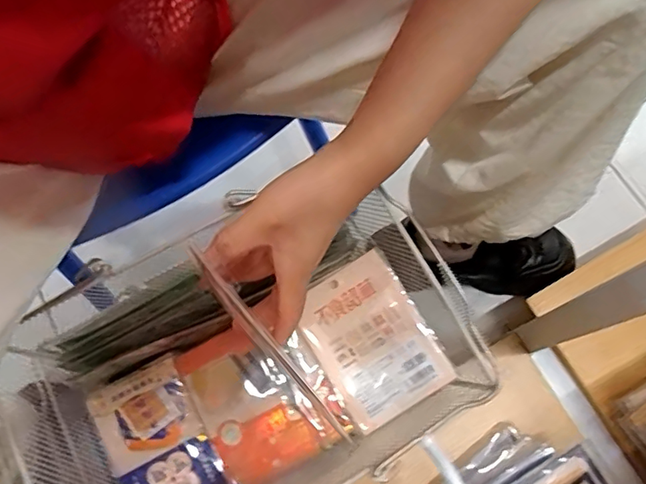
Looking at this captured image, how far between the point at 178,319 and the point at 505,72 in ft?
1.142

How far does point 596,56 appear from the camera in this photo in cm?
32.4

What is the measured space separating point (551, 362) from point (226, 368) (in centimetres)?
34.3

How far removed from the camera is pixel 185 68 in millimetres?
383

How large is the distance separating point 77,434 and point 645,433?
0.550 metres

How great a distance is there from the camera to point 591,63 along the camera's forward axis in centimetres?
33.2

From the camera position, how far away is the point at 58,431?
1.704ft

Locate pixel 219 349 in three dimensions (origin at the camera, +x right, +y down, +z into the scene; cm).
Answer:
(-9.8, 10.2, 49.0)

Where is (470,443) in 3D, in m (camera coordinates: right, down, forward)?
(0.152, 0.208, 0.529)

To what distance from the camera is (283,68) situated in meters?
0.398

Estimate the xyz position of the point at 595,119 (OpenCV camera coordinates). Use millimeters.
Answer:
(198, -89, 376)

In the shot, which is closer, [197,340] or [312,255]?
[312,255]

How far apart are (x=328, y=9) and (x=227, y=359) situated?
0.312 m

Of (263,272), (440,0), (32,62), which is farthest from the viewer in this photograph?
(263,272)

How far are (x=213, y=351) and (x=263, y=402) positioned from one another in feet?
0.222

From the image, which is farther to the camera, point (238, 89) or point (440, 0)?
point (238, 89)

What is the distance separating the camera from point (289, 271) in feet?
1.025

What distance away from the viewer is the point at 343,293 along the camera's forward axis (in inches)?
18.81

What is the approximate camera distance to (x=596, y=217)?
2.384 feet

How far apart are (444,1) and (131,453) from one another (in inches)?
17.80

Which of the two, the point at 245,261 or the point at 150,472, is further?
the point at 150,472

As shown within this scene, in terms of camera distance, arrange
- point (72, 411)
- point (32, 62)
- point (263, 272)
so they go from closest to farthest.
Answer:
1. point (32, 62)
2. point (263, 272)
3. point (72, 411)

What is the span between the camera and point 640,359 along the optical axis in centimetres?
51.8
